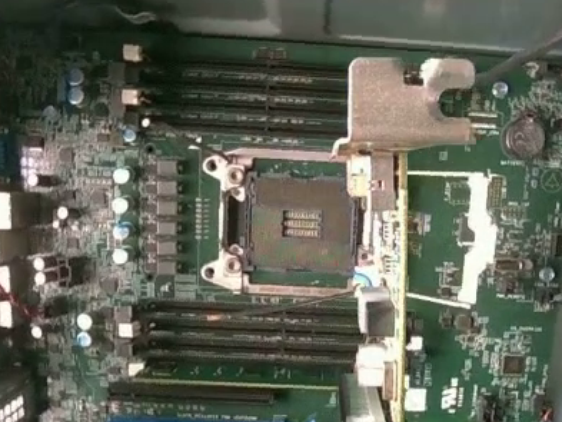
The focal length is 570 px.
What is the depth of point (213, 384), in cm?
30.8
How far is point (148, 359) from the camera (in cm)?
29.6
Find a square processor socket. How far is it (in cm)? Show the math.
Pixel: (302, 219)
Endpoints: (249, 221), (355, 226)
Apparent size = sqrt((355 - 249)**2 + (226 - 221)**2) = 106 px
True size ~ 5.5 cm
Distance = focal length * true size / apparent size = 570 * 5.5 / 106 = 29.6 cm
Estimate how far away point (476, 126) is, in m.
0.293
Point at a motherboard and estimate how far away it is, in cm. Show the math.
Pixel: (219, 281)
Endpoints: (13, 291), (552, 315)
Apparent size = sqrt((552 - 13)**2 + (315 - 291)**2) = 540 px
True size ~ 28.9 cm
Distance = focal length * true size / apparent size = 570 * 28.9 / 540 = 30.5 cm
